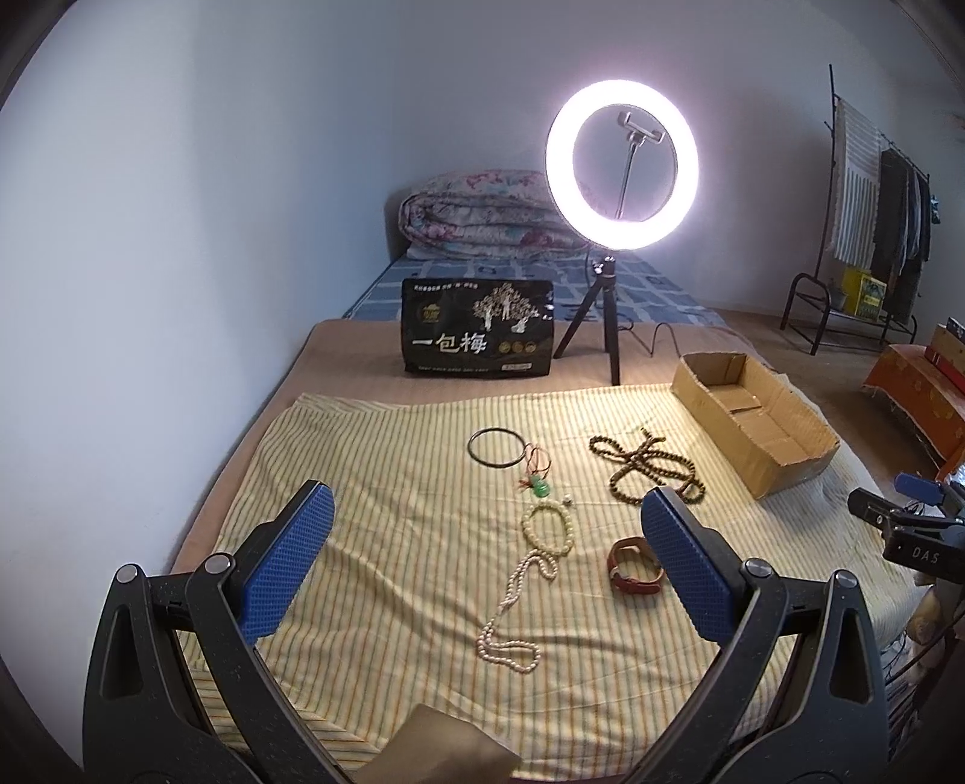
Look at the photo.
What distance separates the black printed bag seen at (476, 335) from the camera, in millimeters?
565 millimeters
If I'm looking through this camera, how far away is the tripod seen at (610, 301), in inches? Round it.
22 inches
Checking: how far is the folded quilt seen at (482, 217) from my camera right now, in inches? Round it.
48 inches
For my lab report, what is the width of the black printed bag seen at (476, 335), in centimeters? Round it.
15 centimeters
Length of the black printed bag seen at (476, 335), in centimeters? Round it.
24 centimeters
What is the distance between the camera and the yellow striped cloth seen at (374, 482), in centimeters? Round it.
39 centimeters
